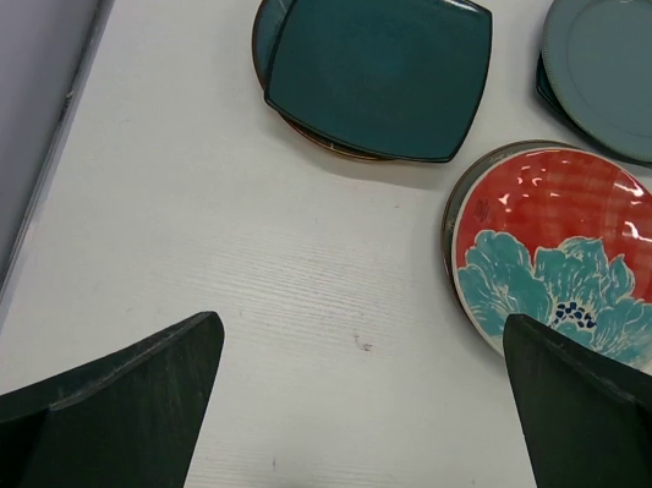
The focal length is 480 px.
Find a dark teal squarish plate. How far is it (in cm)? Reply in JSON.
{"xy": [381, 54], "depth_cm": 41.9}
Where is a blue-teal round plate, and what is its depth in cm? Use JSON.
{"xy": [642, 60], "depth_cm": 49.0}
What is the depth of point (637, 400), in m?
0.078
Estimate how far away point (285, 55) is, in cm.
40.3
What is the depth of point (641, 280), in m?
0.425
